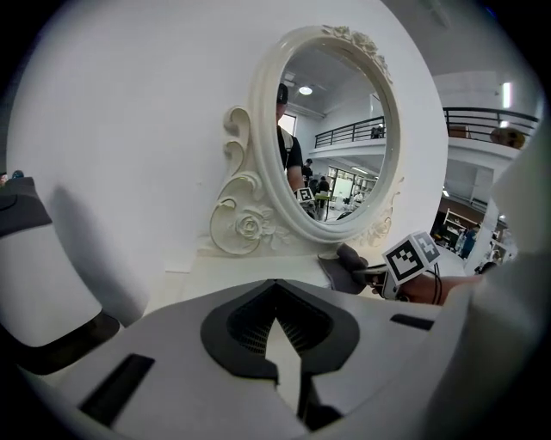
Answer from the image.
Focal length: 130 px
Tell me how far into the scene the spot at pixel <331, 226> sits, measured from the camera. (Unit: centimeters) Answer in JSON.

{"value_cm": 36.3}

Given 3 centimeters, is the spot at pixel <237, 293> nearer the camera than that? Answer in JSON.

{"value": false}

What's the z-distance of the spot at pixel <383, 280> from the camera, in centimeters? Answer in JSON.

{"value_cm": 19.6}

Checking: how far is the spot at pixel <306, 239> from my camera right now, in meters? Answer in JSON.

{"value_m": 0.343}

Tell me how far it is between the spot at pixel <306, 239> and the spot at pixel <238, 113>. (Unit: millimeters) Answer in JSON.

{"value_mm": 324}

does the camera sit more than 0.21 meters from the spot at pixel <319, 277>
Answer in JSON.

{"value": true}

